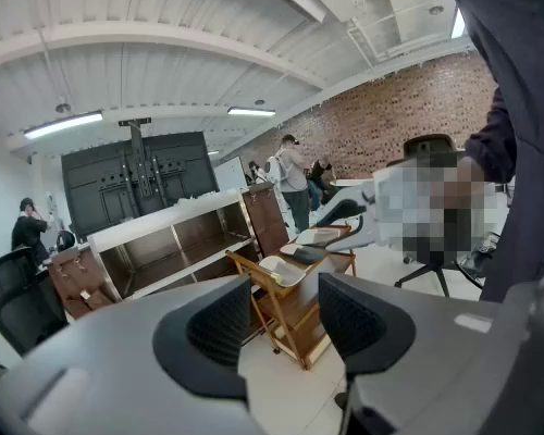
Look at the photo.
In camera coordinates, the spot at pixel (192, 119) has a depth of 342.4 cm.
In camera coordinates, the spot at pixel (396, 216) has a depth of 17.1 cm.
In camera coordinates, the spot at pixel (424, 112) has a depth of 190.0 cm.
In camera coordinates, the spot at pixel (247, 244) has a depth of 101.7 cm.
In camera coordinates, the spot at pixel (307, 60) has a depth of 201.4 cm.
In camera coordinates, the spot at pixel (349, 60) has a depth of 205.8 cm.
